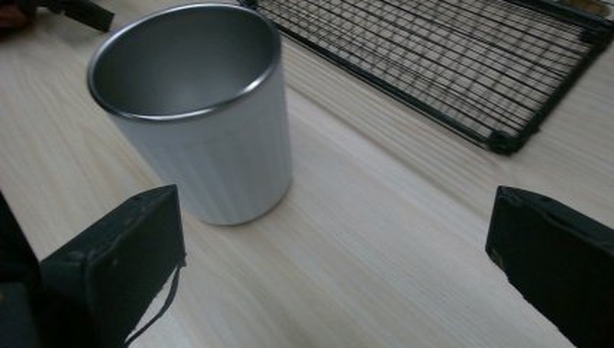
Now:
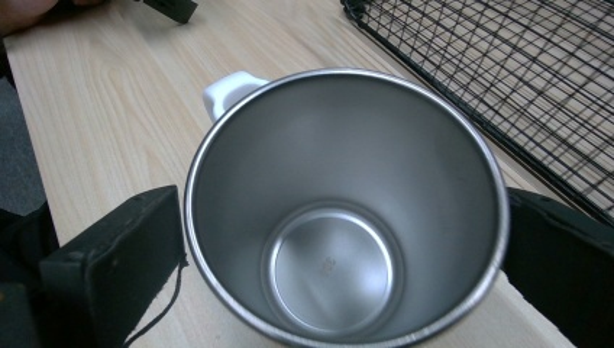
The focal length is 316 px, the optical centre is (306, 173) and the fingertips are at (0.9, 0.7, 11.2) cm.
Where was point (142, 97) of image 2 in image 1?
[73, 90]
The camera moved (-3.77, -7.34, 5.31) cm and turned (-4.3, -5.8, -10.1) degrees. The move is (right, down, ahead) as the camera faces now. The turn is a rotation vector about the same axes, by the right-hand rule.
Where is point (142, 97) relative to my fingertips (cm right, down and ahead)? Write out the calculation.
Same point in image 1: (73, 90)
Lens distortion: small
Without the rotation = (73, 90) rotated by (4.3, 5.8, 10.1) degrees = (133, 35)
Shift in y = 35 - 97 = -62 px
Pixels from centre = 35 - 173 = -138 px
Depth = (focal length * move down - pixels from centre * move ahead) / shift = (316 * (-7.34) - (-138) * 5.31) / (-62) = (-2319.44 - (-732.78)) / (-62) = -1586.66 / (-62) = 25.6 cm
Right of the camera = (x - centre x) * depth / focal length = (142 - 306) * 25.6 / 316 = -13.3 cm
Down from the camera = (y - centre y) * depth / focal length = (97 - 173) * 25.6 / 316 = -6.2 cm
From the fingertips = (right, down, depth) - fingertips = (-13.3, -6.2, 25.6) - (0.9, 0.7, 11.2) = (-14.2, -6.9, 14.4) cm
Between the fingers? no
